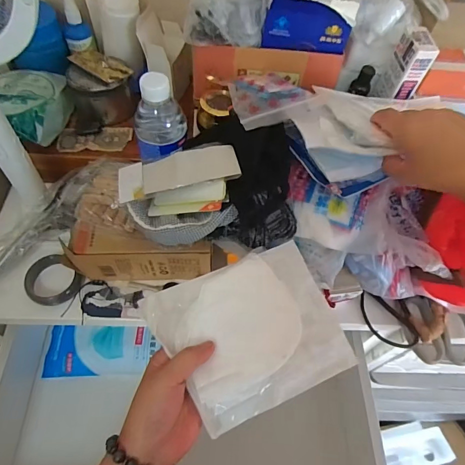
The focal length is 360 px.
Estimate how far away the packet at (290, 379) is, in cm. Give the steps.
Endpoints: (168, 355), (314, 279)
Actual size ~ 16.9 cm
Size in pixels = sqrt((314 - 168)**2 + (355 - 279)**2) = 165 px
Distance from the camera = focal length * actual size / size in pixels = 360 * 16.9 / 165 = 36.9 cm
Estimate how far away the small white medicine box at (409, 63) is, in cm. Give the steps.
Endpoints: (426, 28), (386, 98)
Actual size ~ 11.2 cm
Size in pixels = sqrt((426 - 386)**2 + (98 - 28)**2) = 81 px
Distance from the camera = focal length * actual size / size in pixels = 360 * 11.2 / 81 = 49.8 cm
